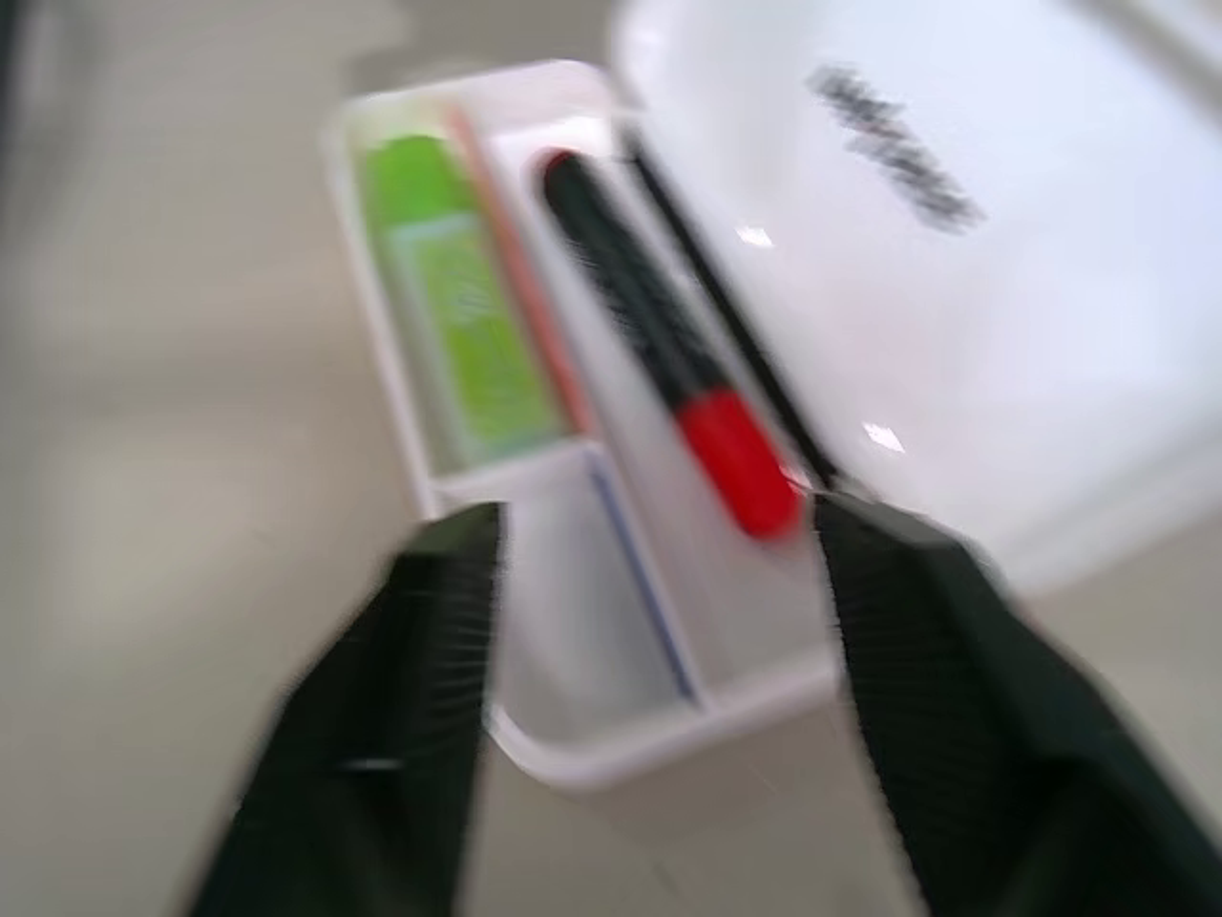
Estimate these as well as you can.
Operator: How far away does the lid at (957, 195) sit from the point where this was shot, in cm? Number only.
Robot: 15.1
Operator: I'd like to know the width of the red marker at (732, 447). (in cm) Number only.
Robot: 1.6
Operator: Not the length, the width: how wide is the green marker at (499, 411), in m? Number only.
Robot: 0.028
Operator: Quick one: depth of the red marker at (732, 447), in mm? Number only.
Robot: 169
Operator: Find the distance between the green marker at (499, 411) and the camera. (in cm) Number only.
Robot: 17.2
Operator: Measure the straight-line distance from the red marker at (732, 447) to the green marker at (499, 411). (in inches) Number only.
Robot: 2.1
